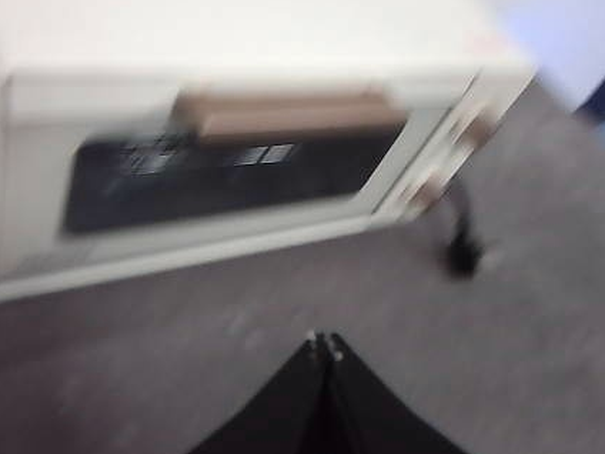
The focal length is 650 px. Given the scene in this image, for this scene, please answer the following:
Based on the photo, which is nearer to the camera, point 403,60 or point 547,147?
point 403,60

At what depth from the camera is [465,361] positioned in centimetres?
52.9

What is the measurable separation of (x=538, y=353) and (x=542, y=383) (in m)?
0.031

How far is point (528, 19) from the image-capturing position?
1.244 metres

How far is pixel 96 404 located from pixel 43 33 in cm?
22.3

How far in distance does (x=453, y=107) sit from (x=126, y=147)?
0.227 m

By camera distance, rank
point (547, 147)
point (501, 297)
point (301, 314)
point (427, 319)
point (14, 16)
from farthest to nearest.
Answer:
point (547, 147)
point (501, 297)
point (427, 319)
point (301, 314)
point (14, 16)

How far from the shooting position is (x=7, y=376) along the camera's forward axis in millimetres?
390

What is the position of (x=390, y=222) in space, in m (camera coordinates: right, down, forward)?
(0.077, -0.004, 0.565)

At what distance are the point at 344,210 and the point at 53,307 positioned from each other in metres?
0.221

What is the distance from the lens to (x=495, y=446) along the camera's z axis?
0.486 meters

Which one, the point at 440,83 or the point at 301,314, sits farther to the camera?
the point at 301,314

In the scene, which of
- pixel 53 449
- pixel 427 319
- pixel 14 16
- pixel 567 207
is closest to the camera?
pixel 14 16

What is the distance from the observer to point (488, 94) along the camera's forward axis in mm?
450

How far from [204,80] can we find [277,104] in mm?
41

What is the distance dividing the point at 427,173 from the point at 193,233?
194 mm

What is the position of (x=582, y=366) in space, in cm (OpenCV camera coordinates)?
(25.3, 12.6, 58.0)

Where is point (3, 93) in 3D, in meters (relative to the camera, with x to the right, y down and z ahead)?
(-0.122, -0.054, 0.270)

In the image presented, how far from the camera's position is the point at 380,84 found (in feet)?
1.251

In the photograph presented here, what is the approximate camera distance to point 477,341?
1.801ft

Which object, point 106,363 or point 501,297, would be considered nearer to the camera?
point 106,363

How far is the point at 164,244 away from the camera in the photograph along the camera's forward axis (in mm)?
430

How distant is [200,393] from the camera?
16.81 inches
